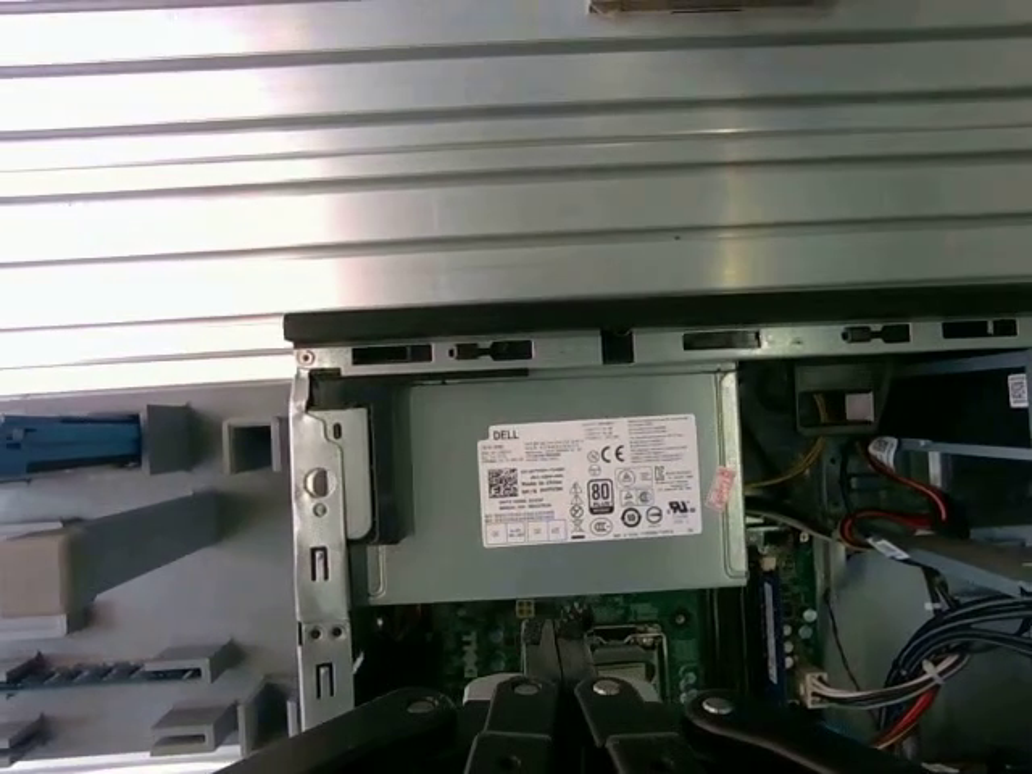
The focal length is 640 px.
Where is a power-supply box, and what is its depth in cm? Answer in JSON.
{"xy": [566, 482], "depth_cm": 22.3}
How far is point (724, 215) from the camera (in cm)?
38.6
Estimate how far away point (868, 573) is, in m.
0.375
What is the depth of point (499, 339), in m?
0.214
